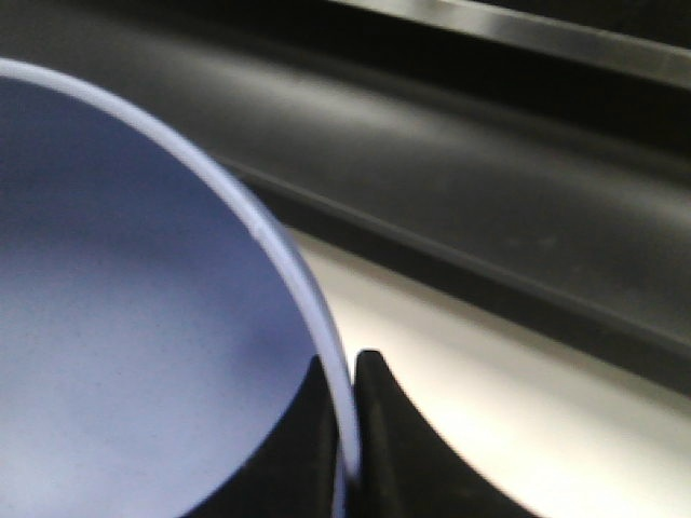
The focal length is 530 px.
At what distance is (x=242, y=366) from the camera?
14.2 cm

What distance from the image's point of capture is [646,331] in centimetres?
26.5

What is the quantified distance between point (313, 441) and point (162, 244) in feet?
0.260

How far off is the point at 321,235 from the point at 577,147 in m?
0.159

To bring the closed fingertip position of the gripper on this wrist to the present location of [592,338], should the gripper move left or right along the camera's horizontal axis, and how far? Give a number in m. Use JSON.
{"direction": "right", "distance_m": 0.124}

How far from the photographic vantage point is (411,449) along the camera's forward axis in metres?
0.076

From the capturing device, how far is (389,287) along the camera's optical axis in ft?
1.250

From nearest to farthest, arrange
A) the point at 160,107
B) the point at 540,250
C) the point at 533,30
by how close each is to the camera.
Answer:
the point at 533,30 < the point at 540,250 < the point at 160,107

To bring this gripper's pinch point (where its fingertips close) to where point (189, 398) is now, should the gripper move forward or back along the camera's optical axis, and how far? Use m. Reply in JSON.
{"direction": "forward", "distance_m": 0.030}

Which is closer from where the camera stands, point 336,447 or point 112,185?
point 336,447

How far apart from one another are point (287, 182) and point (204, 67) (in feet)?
0.401

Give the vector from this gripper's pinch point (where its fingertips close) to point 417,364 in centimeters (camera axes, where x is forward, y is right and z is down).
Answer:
(25.8, 4.7, 5.1)

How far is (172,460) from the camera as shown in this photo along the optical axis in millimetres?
149

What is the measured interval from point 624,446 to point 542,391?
5.6cm

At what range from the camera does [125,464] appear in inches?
5.95

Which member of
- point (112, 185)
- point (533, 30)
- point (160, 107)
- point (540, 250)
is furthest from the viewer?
point (160, 107)

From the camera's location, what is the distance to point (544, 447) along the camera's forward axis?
13.66 inches

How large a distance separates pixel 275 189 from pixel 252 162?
0.101ft

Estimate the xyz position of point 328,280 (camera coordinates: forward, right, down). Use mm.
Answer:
(398, -16, 24)

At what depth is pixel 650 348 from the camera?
0.263 metres

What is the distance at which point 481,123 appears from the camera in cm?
32.4

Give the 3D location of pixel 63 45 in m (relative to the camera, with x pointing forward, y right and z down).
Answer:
(0.430, -0.231, -0.163)

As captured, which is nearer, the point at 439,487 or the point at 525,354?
the point at 439,487

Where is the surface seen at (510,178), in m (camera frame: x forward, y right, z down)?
(0.310, 0.094, -0.040)

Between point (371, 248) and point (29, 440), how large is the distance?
0.202m

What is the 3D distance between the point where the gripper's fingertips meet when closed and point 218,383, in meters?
0.046

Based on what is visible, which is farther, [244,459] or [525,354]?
[525,354]
